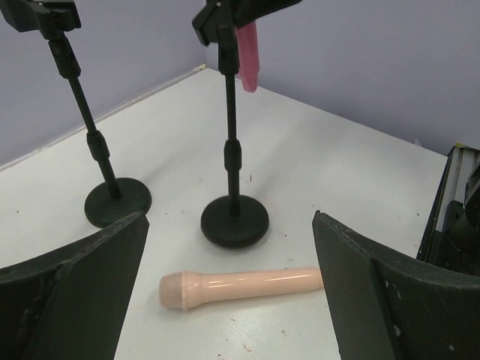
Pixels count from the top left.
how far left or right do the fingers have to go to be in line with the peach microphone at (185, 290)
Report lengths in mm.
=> 64 millimetres to the left, approximately.
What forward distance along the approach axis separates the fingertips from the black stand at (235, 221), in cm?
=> 17.3 centimetres forward.
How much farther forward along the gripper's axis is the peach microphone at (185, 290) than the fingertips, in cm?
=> Roughly 5.1 centimetres ahead of the tips.
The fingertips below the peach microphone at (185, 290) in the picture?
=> No.
